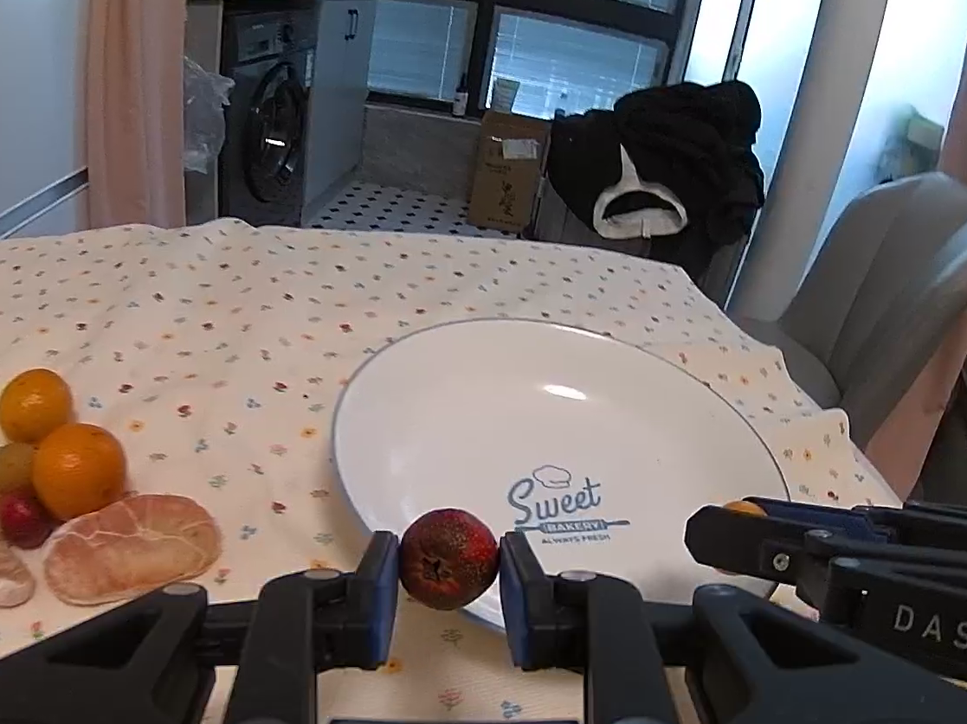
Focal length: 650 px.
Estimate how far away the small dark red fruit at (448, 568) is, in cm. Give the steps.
Physical size ~ 2.3 cm
Edges: (448, 509), (448, 609)
Size in pixels = 609 - 509 = 100 px
Distance from the camera = focal length * physical size / size in pixels = 650 * 2.3 / 100 = 14.9 cm
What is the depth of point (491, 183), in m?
2.431
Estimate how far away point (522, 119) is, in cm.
239.8
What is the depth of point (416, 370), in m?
0.311
